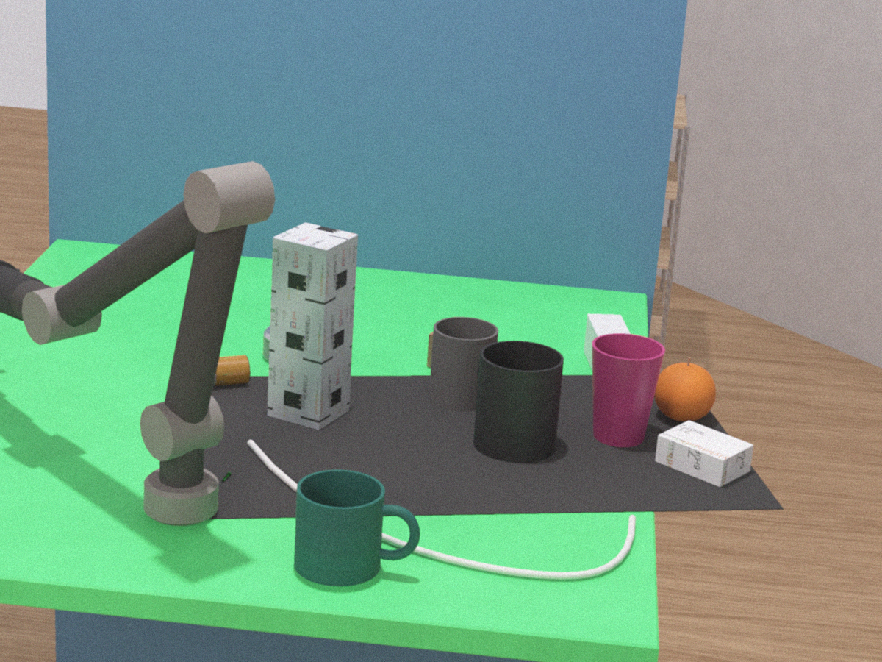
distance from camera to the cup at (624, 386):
6.3 ft
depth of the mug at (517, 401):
6.1 ft
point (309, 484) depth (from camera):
5.4 ft
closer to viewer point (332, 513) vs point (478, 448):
point (332, 513)
